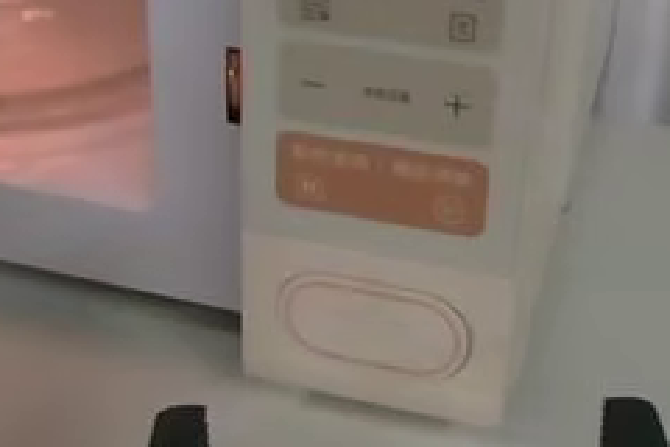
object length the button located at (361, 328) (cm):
6
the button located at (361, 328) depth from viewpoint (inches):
12
